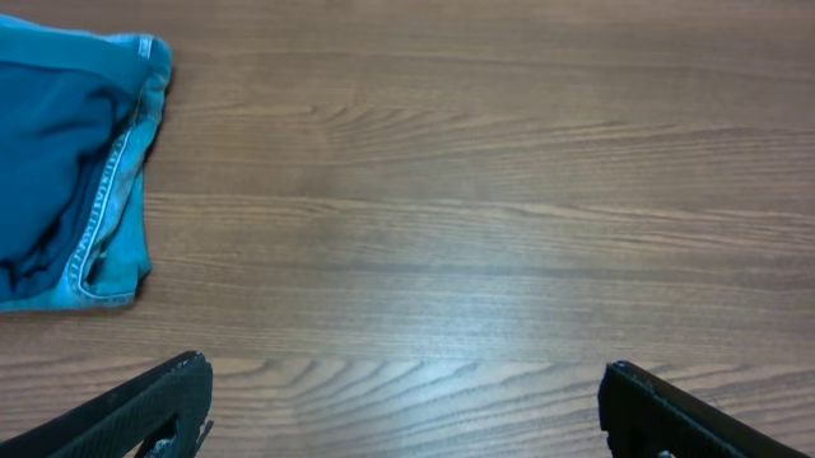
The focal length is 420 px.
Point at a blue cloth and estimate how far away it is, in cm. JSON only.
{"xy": [83, 80], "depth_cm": 35.3}
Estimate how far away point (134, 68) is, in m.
0.39
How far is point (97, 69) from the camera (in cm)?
35.7
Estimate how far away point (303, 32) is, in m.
0.53
